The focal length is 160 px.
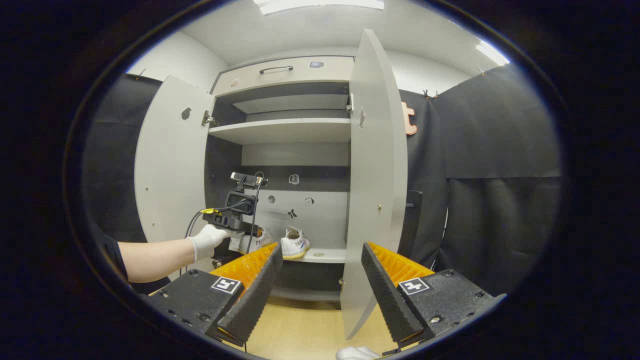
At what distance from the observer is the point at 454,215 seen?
795 millimetres

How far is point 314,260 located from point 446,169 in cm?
107.1

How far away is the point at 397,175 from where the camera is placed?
0.15 meters

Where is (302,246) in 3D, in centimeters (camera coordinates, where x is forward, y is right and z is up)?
(45.0, -5.5, -21.7)

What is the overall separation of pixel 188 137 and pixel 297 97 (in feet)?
1.37

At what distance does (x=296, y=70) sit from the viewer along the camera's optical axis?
0.39 meters

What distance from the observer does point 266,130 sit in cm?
48.1

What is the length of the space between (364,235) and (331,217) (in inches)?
17.91

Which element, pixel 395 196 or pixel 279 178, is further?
pixel 279 178

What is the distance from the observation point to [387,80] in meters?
0.14

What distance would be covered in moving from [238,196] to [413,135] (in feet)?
3.55

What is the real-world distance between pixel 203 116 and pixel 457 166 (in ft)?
4.43

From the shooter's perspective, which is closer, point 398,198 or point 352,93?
point 398,198

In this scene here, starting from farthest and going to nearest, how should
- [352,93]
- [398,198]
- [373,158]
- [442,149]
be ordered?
[442,149], [352,93], [373,158], [398,198]

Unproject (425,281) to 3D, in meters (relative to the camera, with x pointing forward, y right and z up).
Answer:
(0.060, 0.061, -0.065)

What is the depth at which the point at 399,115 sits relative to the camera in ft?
0.47

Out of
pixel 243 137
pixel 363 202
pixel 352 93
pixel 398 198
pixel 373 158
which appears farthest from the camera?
pixel 243 137

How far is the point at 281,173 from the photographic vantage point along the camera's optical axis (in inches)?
27.81

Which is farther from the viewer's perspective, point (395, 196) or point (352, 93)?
point (352, 93)

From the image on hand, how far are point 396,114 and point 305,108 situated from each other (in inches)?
23.87

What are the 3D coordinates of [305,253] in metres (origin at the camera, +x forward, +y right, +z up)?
(0.472, -0.050, -0.259)

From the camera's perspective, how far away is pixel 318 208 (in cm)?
70.0

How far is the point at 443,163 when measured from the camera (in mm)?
879
